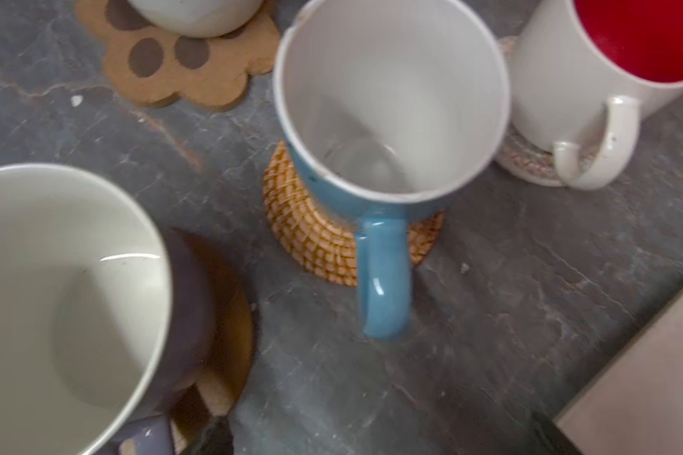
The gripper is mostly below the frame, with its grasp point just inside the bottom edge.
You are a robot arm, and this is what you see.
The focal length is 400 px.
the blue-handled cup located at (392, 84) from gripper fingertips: 14.8 cm
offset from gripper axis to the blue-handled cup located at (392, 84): right by 1.3 cm / up by 5.1 cm
